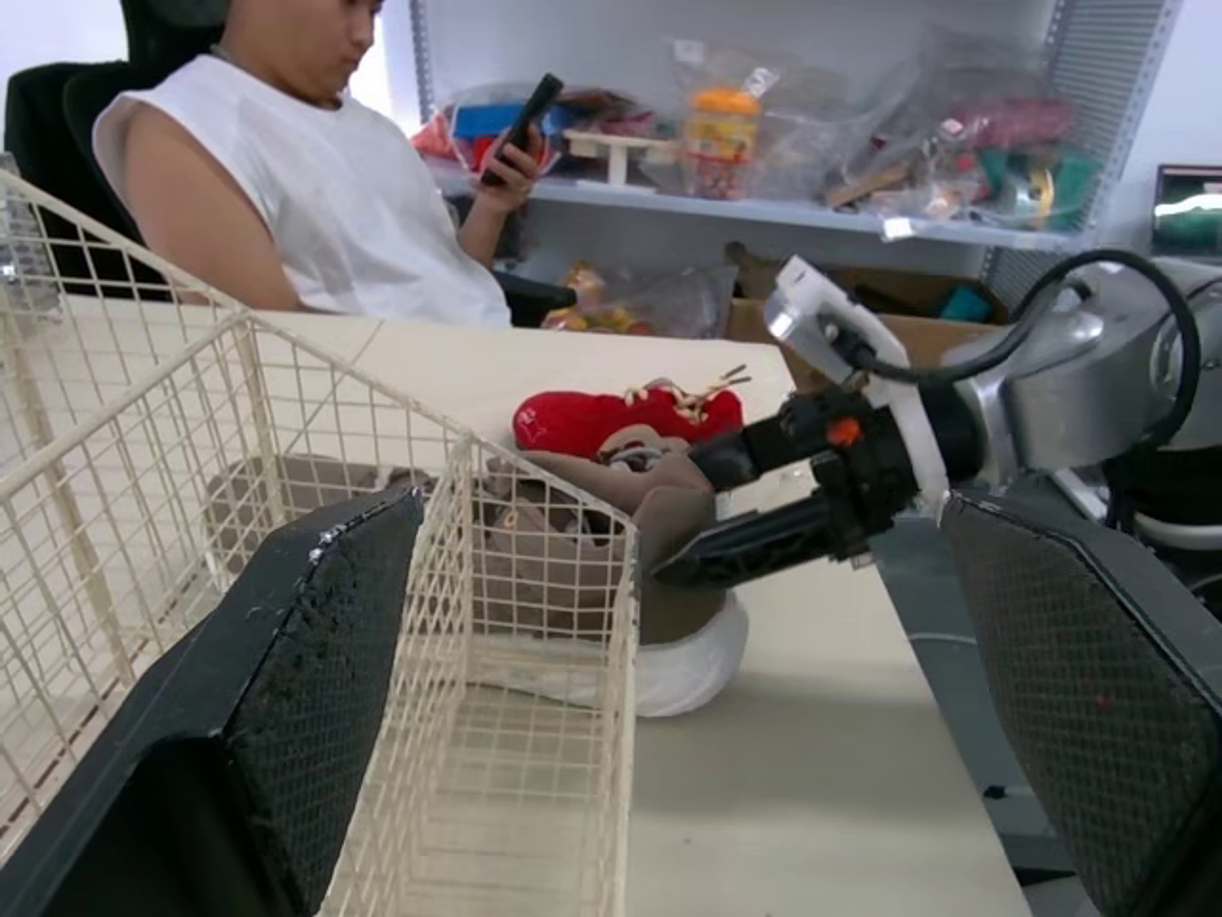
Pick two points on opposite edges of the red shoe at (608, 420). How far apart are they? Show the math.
Actual size ~ 15.4 cm
Opposite edges: (514, 433), (739, 404)
Apparent size = sqrt((739 - 514)**2 + (433 - 404)**2) = 227 px
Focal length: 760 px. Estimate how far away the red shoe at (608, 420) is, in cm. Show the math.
Depth = focal length * actual size / apparent size = 760 * 15.4 / 227 = 51.6 cm
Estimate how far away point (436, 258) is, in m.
1.006
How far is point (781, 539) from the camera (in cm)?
30.2
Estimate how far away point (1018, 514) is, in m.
0.080
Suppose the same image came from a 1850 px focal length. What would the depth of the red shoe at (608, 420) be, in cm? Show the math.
Depth = focal length * actual size / apparent size = 1850 * 15.4 / 227 = 125.5 cm
